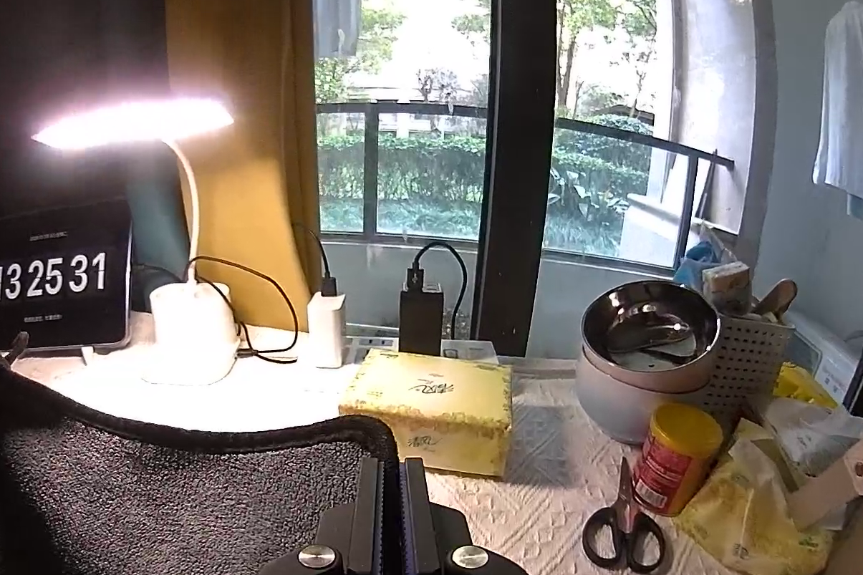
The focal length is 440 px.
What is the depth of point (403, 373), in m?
0.339
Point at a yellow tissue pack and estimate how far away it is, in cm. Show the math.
Position in the image: (444, 410)
Opposite edges: (341, 399), (510, 422)
Size in the image = sqrt((510 - 341)^2 + (422 - 399)^2) = 171 px
Physical size: about 11.8 cm
Depth = focal length * physical size / size in the image = 440 * 11.8 / 171 = 30.4 cm
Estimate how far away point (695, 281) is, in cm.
33.3
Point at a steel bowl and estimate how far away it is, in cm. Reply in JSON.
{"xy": [659, 310], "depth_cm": 33.1}
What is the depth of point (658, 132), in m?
1.808
